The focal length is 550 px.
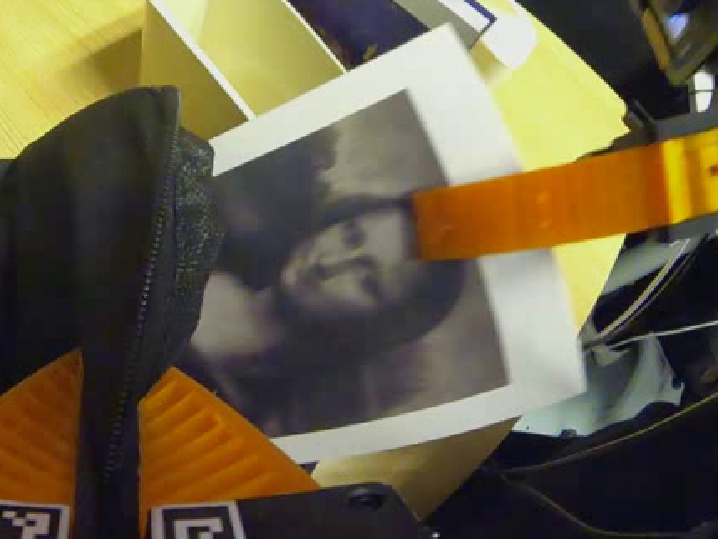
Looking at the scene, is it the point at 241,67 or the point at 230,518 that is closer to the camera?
the point at 230,518

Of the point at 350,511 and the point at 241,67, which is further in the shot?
the point at 241,67

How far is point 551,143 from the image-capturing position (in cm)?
66.4

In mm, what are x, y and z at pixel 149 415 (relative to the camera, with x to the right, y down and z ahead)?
(-42, 38, 109)

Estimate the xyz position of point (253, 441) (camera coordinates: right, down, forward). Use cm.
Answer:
(-1.8, 4.1, 10.7)

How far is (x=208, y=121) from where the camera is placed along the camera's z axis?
1.082 feet

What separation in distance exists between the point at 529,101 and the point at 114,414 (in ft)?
2.25

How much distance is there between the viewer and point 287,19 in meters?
0.34

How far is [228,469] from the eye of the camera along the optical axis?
0.10 metres

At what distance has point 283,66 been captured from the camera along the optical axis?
14.76 inches

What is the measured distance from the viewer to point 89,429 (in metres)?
0.10

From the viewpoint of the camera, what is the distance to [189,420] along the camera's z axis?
0.11m

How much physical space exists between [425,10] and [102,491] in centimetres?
30.7

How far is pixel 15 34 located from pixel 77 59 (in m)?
0.08

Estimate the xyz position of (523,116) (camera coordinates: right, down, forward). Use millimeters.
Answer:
(227, -196, 653)

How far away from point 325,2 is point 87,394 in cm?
32.6

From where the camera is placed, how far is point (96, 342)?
0.12m

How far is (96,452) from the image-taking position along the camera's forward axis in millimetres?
91

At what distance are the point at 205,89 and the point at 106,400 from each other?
25.6 cm

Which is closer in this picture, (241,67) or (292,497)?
(292,497)

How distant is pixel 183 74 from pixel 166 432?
0.28 metres
